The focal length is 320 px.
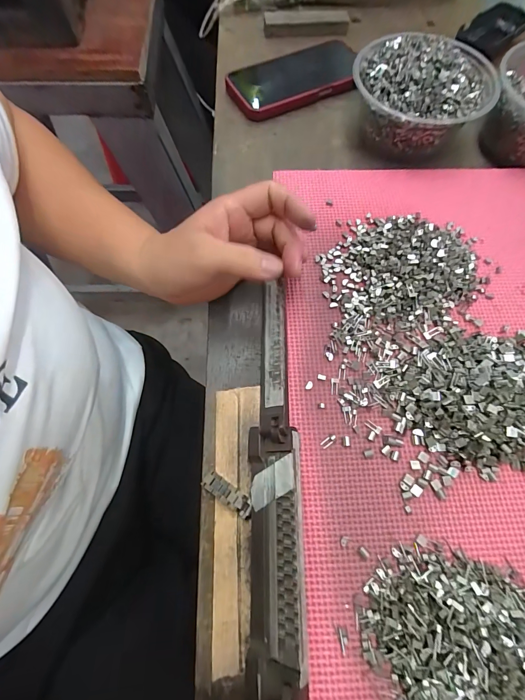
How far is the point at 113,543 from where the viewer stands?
0.980 feet

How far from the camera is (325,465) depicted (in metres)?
0.23

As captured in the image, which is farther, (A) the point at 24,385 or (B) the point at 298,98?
(B) the point at 298,98

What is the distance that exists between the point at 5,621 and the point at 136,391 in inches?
7.41

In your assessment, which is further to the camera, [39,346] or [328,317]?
[328,317]

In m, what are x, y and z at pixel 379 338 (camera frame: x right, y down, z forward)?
(0.093, -0.009, 0.256)

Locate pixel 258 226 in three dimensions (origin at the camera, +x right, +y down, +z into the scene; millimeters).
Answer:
(-3, -93, 241)

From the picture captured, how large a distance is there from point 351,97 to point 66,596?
1.952 feet

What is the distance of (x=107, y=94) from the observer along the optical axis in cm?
48.7

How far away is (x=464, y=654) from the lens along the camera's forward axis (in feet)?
0.58

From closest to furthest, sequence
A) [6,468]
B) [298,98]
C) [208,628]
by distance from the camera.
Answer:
[6,468]
[208,628]
[298,98]

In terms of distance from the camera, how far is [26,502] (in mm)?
181

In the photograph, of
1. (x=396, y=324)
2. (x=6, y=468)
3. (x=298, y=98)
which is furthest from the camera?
(x=298, y=98)

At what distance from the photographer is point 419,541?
0.21 meters

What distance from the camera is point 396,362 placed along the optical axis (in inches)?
9.78

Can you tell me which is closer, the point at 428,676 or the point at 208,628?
the point at 428,676

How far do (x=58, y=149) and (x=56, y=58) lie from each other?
328 mm

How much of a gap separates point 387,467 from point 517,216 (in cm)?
27.5

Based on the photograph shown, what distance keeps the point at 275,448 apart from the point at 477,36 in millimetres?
606

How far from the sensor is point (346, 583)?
201 mm

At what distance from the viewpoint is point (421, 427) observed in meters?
0.23

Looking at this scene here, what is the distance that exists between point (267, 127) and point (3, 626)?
502 mm

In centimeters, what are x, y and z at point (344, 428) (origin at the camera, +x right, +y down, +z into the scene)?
(6.0, 5.8, 23.4)
